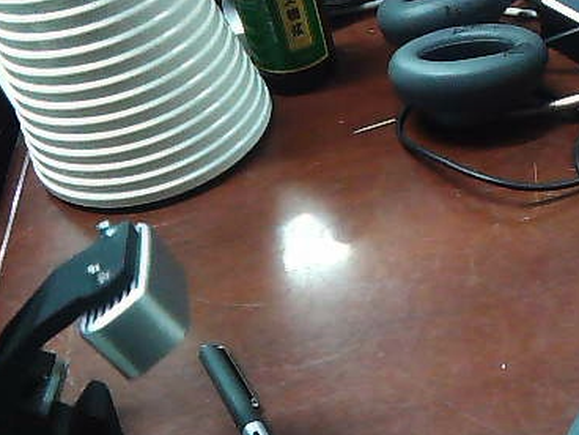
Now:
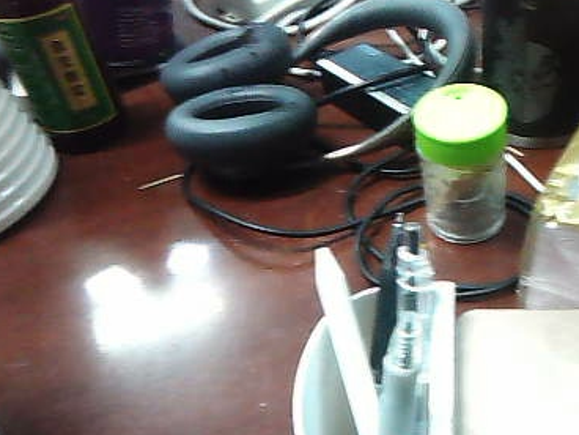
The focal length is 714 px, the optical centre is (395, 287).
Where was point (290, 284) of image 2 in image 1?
[519, 240]
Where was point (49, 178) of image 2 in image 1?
[265, 119]
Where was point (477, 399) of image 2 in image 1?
out of view
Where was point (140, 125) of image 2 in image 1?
[348, 67]
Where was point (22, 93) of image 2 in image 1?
[241, 31]
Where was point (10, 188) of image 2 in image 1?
[233, 127]
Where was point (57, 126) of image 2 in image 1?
[272, 66]
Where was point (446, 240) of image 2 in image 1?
out of view
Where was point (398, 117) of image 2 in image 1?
out of view
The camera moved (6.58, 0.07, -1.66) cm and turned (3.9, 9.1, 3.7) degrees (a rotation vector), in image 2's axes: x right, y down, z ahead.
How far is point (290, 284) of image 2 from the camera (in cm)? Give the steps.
Match in image 1: (519, 240)
Lens distortion: small
Corrected for the turn = (519, 240) rotated by (-3.9, -9.1, -3.7) degrees = (403, 285)
Parallax in x = 403 - 290 = 113 px
Pixels from centre = 403 - 395 = 8 px
Depth = (focal length × move right - pixels from centre × move ahead) / parallax = (714 × 6.58 - 8 × (-1.66)) / 113 = (4698.12 - (-13.28)) / 113 = 4711.4 / 113 = 41.7 cm
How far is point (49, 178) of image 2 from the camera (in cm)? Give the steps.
Match in image 1: (265, 119)
Lens distortion: small
Corrected for the turn = (265, 119) rotated by (-3.9, -9.1, -3.7) degrees = (136, 176)
Parallax in x = 136 - 49 = 87 px
Pixels from centre = 136 - 395 = -259 px
Depth = (focal length × move right - pixels from centre × move ahead) / parallax = (714 × 6.58 - (-259) × (-1.66)) / 87 = (4698.12 - 429.94) / 87 = 4268.18 / 87 = 49.1 cm
